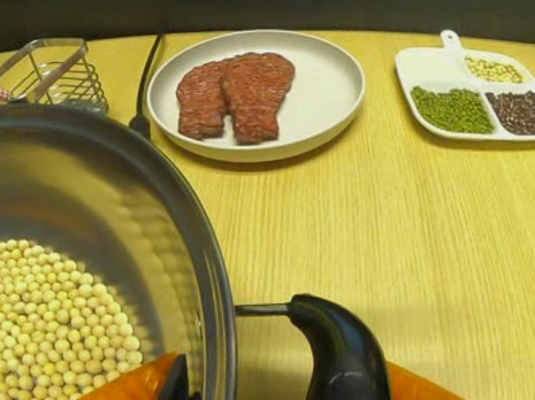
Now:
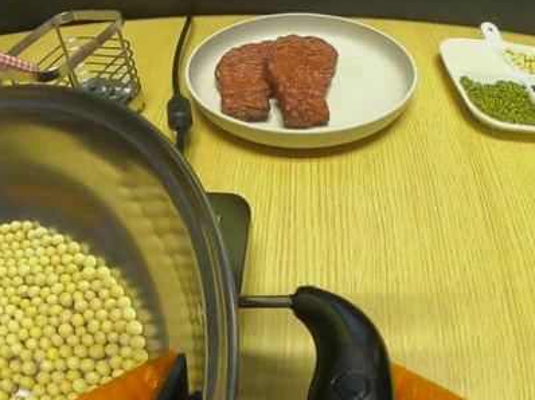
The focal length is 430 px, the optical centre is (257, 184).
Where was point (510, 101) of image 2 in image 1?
[461, 109]
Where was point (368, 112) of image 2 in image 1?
[317, 125]
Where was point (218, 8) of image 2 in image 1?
[186, 26]
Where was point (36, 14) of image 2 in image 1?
[20, 36]
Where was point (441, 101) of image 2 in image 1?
[392, 112]
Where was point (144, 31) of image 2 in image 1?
[110, 54]
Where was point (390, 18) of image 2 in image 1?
[348, 30]
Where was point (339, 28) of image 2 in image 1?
[296, 44]
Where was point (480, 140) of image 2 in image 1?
[427, 149]
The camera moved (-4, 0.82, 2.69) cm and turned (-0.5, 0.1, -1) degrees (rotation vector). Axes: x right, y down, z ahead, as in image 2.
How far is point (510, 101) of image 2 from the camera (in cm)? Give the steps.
In image 1: (461, 109)
Lens distortion: too large to triangulate
Depth ≈ 34.7 cm
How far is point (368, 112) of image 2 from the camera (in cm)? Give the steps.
In image 1: (317, 125)
Lens distortion: too large to triangulate
Depth ≈ 35.6 cm
